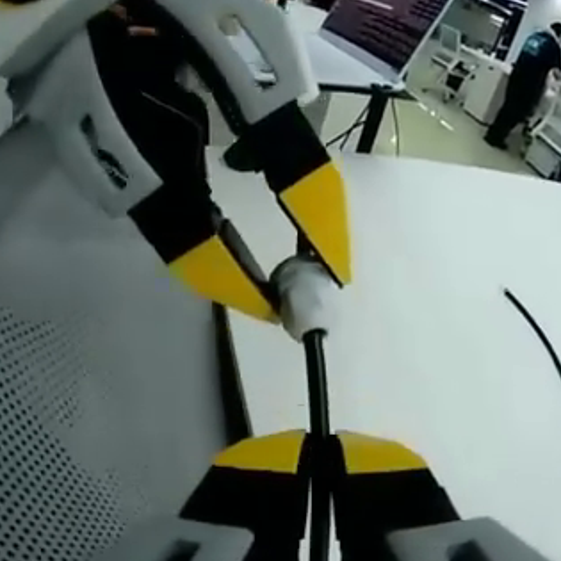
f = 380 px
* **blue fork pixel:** Not in the image
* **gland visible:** 1
